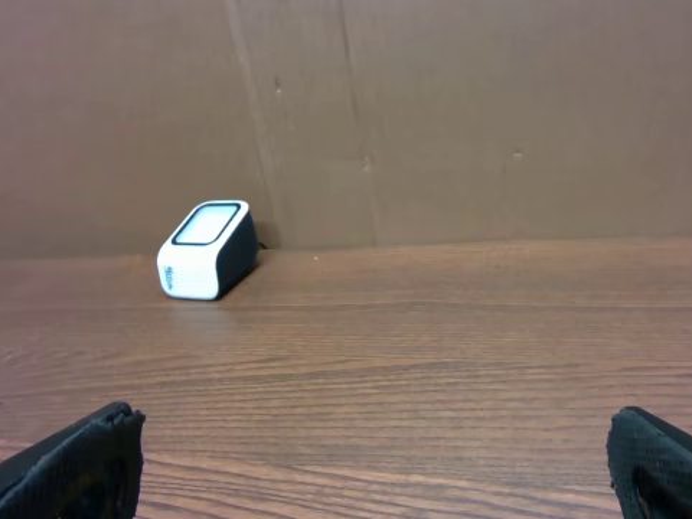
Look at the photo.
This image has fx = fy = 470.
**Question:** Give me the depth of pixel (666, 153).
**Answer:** 50.9 centimeters

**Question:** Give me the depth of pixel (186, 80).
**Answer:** 65.1 centimeters

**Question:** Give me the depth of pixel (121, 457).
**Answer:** 9.2 centimeters

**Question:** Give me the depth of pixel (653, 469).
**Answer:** 7.6 centimeters

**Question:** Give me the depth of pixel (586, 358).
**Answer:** 37.4 centimeters

